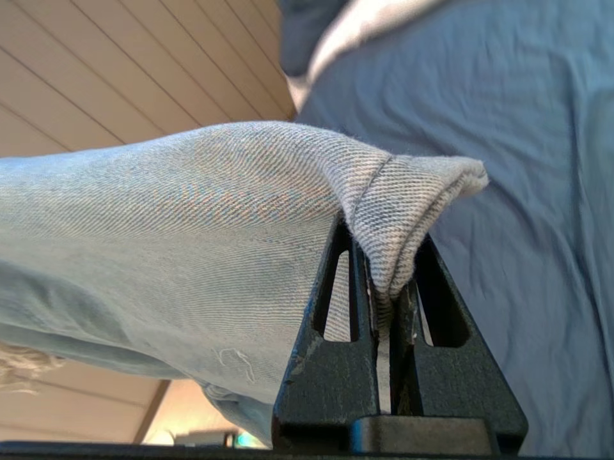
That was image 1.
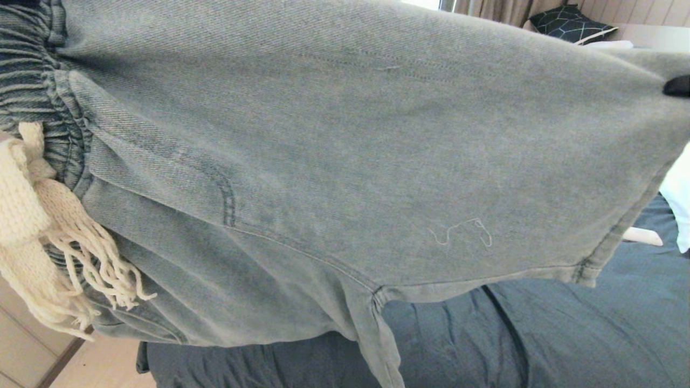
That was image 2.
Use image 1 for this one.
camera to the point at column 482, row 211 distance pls 58.0 centimeters
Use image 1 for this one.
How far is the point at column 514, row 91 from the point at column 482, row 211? 22.9 centimeters
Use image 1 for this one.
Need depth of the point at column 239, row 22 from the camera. 168.9 centimeters
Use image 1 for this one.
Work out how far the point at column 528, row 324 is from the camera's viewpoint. 48.8 centimeters
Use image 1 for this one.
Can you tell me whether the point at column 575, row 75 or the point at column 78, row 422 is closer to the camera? the point at column 575, row 75
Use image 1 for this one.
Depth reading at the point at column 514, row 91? 64.5 centimeters
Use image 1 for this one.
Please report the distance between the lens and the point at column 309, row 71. 102.7 centimeters
